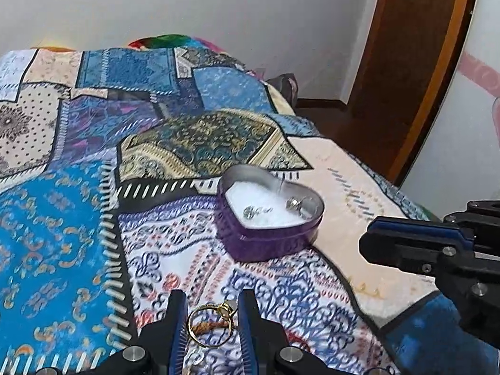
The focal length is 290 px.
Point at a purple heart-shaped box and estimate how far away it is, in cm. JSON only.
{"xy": [246, 244], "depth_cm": 22.3}
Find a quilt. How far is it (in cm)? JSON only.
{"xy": [75, 210], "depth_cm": 28.2}
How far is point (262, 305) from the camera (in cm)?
21.1
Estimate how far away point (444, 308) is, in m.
0.182
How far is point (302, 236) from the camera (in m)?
0.239
